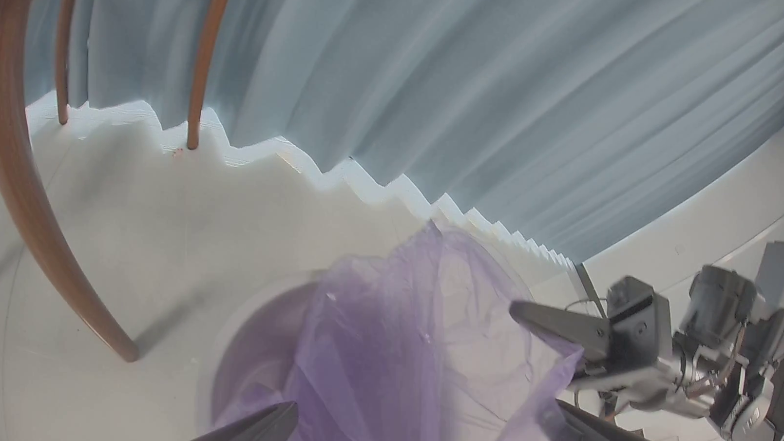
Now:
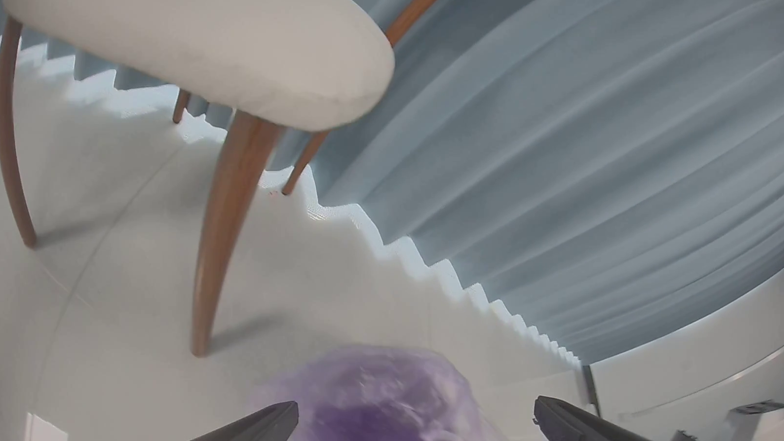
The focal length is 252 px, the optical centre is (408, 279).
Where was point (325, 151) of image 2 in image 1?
[222, 85]
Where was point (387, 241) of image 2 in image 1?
[325, 168]
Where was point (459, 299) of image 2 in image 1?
[429, 217]
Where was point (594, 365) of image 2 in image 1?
[587, 262]
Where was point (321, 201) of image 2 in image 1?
[233, 143]
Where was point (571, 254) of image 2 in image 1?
[543, 139]
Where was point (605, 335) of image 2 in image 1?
[593, 229]
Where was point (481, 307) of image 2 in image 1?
[457, 221]
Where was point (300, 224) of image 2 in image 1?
[217, 177]
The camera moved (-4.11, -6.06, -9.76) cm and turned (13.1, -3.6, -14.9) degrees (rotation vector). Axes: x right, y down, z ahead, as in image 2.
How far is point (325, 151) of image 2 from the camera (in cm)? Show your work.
Match in image 1: (222, 85)
Lens distortion: too large to triangulate
Depth: about 52.0 cm
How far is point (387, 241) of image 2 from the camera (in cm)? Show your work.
Match in image 1: (325, 168)
Lens distortion: too large to triangulate
Depth: about 70.8 cm
